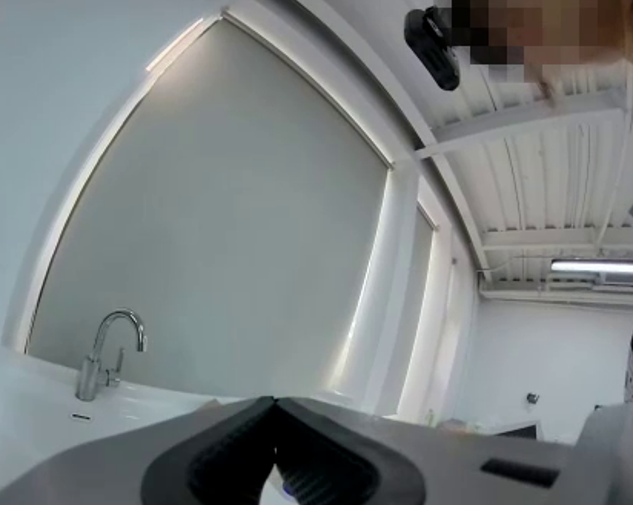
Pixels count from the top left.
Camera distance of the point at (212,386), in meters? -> 0.773 m
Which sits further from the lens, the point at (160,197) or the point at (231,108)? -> the point at (231,108)
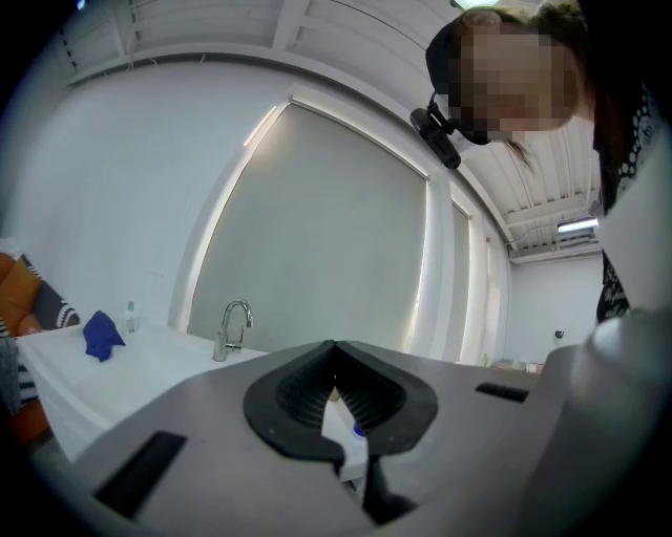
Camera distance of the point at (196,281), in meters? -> 0.651 m
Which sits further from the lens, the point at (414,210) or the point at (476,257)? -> the point at (476,257)
